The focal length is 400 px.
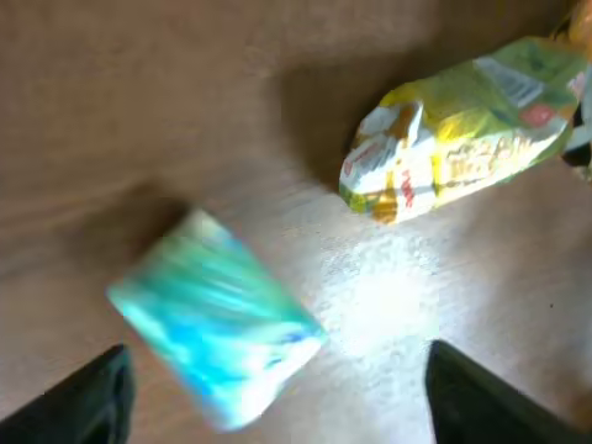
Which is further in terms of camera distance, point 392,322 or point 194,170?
point 392,322

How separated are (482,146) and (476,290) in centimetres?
12.9

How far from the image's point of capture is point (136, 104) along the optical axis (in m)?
0.163

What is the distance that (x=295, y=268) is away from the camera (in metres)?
0.214

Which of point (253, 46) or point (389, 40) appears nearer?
point (253, 46)

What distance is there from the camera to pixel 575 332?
0.342 meters

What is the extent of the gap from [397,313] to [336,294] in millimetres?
50

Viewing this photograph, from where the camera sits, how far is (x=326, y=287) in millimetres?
226

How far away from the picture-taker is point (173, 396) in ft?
0.673

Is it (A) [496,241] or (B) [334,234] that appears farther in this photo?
(A) [496,241]

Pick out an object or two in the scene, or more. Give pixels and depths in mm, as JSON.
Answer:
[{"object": "teal packet", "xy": [213, 318], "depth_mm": 148}]

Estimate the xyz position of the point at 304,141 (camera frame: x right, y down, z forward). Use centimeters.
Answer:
(0.4, -4.0, 19.7)

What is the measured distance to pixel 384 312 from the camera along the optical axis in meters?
0.247

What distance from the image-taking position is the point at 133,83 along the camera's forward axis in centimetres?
16.1

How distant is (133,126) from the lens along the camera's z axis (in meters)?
0.165

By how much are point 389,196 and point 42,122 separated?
14.7 cm

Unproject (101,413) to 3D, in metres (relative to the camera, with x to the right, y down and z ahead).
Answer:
(-0.040, 0.039, 0.080)

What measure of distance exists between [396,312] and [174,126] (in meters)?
0.171
